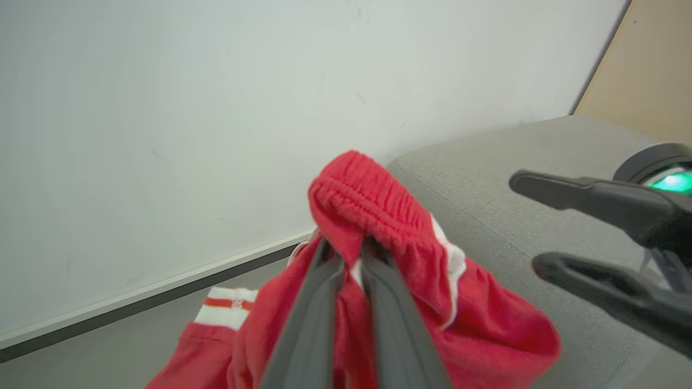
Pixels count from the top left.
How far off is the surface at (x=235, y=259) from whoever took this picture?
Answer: 0.689 m
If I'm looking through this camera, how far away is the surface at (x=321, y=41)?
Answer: 0.514 m
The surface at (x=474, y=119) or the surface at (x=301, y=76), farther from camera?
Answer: The surface at (x=474, y=119)
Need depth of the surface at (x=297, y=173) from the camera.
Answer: 0.655 m
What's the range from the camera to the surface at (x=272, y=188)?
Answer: 0.638 m
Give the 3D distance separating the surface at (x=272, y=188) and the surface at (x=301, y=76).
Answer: 0.260 m
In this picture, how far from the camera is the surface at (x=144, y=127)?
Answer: 0.431 m
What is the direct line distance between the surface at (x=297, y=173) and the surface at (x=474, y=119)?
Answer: 0.695 m
